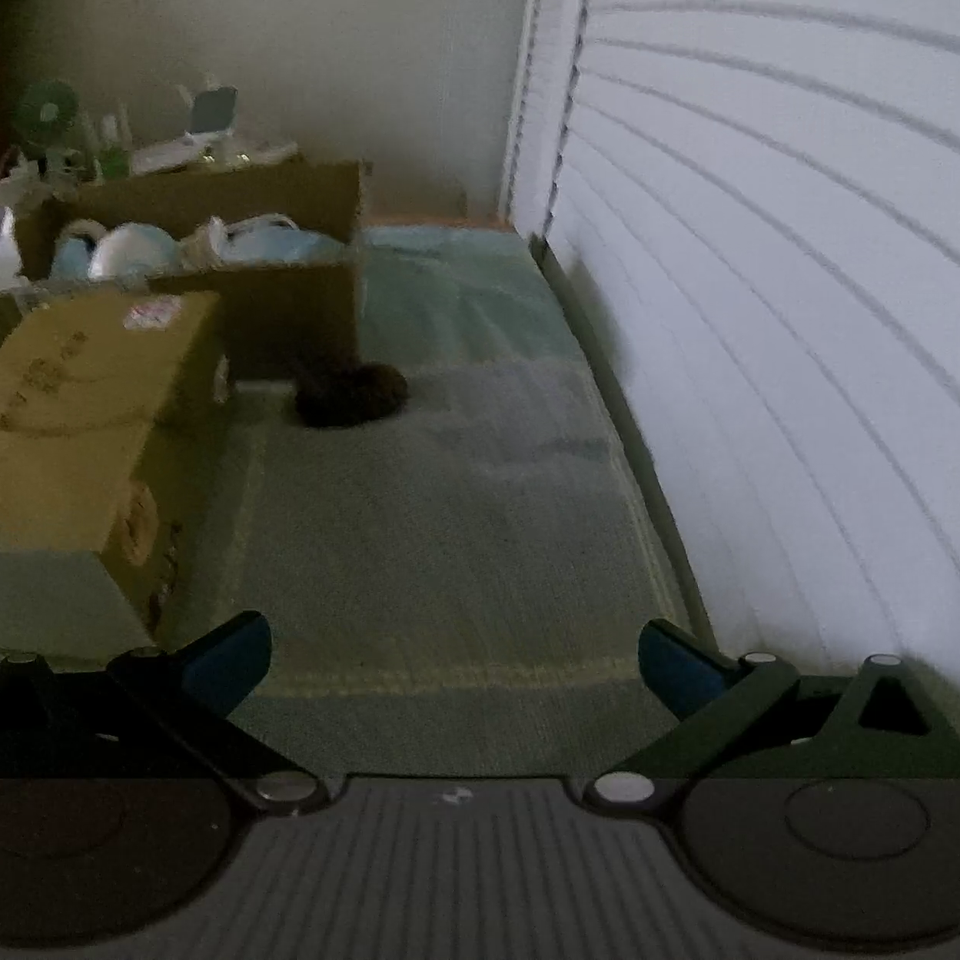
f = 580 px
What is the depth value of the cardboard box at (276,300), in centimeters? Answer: 22.1cm
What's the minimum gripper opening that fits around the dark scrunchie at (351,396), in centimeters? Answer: 4.7cm
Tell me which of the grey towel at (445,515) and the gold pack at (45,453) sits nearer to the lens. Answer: the gold pack
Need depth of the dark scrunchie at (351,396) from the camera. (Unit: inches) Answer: 8.9in
